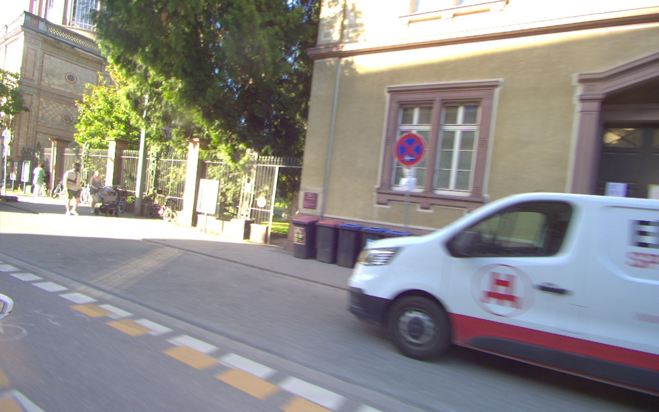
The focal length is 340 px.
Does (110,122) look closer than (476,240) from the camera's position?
No

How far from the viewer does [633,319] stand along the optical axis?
299 cm

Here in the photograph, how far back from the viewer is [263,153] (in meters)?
11.7

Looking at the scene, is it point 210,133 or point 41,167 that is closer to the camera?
point 210,133

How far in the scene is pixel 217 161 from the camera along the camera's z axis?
12967 mm

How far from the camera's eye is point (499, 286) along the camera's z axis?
340 centimetres

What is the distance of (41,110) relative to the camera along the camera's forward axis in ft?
72.2

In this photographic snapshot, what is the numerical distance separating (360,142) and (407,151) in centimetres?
328

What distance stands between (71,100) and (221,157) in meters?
18.9

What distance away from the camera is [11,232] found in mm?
8781

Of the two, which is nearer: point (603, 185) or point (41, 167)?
point (603, 185)

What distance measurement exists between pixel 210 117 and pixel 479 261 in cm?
992

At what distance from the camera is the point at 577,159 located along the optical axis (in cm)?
703

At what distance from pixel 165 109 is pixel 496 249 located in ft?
41.3

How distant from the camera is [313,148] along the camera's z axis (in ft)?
32.8

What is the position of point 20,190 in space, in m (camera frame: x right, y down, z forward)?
(-19.16, -1.45, 20.90)

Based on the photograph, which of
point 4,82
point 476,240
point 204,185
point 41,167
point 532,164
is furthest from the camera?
point 4,82

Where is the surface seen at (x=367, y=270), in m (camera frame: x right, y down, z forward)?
(0.43, 0.63, 4.07)

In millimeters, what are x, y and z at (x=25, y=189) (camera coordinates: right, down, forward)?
(-17182, -1390, 19041)

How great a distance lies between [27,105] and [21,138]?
2.05 metres

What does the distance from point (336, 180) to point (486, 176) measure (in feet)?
12.8

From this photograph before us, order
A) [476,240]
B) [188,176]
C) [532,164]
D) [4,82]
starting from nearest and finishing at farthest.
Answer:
[476,240] → [532,164] → [188,176] → [4,82]

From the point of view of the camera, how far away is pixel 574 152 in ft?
23.2
